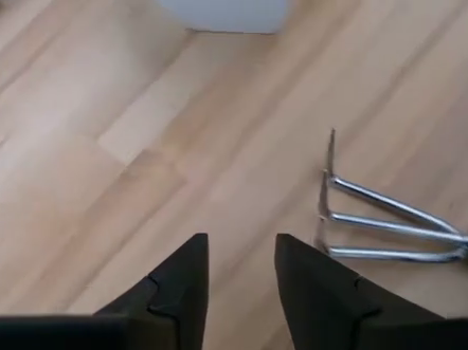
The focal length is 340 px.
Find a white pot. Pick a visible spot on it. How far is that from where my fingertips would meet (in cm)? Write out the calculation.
Where the fingertips would meet: at (244, 252), depth ≈ 11.0 cm
White pot: at (217, 19), depth ≈ 16.2 cm
Ahead = object depth − fingertip depth = 16.2 − 11.0 = 5.2 cm
Right of the fingertips ≈ -0.8 cm
Down from the fingertips ≈ -10.1 cm
Distance = √(ahead² + right² + down²) = √(5.2² + (-0.8)² + (-10.1)²) = 11.4 cm
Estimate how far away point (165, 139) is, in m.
0.158
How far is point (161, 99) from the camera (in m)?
0.165
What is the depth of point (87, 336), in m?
0.035
